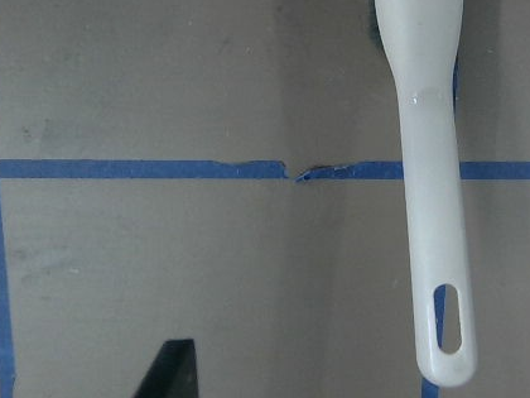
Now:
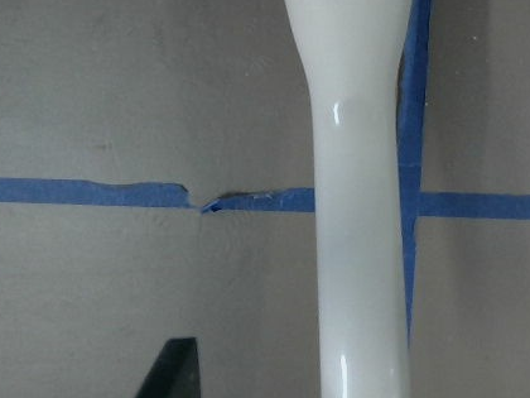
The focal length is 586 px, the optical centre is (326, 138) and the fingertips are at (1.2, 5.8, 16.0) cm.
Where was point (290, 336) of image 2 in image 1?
[359, 275]
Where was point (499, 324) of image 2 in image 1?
[510, 257]
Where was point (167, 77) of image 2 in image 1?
[273, 83]
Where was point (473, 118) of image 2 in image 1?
[489, 107]
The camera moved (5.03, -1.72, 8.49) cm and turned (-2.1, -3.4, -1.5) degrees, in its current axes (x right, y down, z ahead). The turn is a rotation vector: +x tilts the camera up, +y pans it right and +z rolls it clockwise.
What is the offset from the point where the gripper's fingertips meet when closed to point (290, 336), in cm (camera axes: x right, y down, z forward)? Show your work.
Same point in image 1: (359, 275)
Lens distortion: small
With the camera's turn undone = (359, 275) rotated by (2.1, 3.4, 1.5) degrees = (390, 254)
Disparity in x = 390 - 290 = 100 px
Pixels from centre = 390 - 326 = 64 px
Depth = (focal length * move right - pixels from centre * move ahead) / disparity = (586 * 5.03 - 64 * 8.49) / 100 = (2947.58 - 543.36) / 100 = 2404.22 / 100 = 24.0 cm
Right of the camera = (x - centre x) * depth / focal length = (290 - 326) * 24.0 / 586 = -1.5 cm
Down from the camera = (y - centre y) * depth / focal length = (336 - 138) * 24.0 / 586 = 8.1 cm
From the fingertips = (right, down, depth) - fingertips = (-1.5, 8.1, 24.0) - (1.2, 5.8, 16.0) = (-2.7, 2.3, 8.0) cm
Is that point where the fingertips would close? no
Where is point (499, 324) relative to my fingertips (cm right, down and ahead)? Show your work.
Same point in image 1: (510, 257)
Lens distortion: small
With the camera's turn undone = (510, 257) rotated by (2.1, 3.4, 1.5) degrees = (545, 242)
Disparity in y = 242 - 324 = -82 px
Pixels from centre = 242 - 138 = 104 px
Depth = (focal length * move down - pixels from centre * move ahead) / disparity = (586 * (-1.72) - 104 * 8.49) / (-82) = (-1007.92 - 882.96) / (-82) = -1890.88 / (-82) = 23.1 cm
Right of the camera = (x - centre x) * depth / focal length = (499 - 326) * 23.1 / 586 = 6.8 cm
Down from the camera = (y - centre y) * depth / focal length = (324 - 138) * 23.1 / 586 = 7.3 cm
From the fingertips = (right, down, depth) - fingertips = (6.8, 7.3, 23.1) - (1.2, 5.8, 16.0) = (5.6, 1.5, 7.1) cm
Is that point where the fingertips would close? no
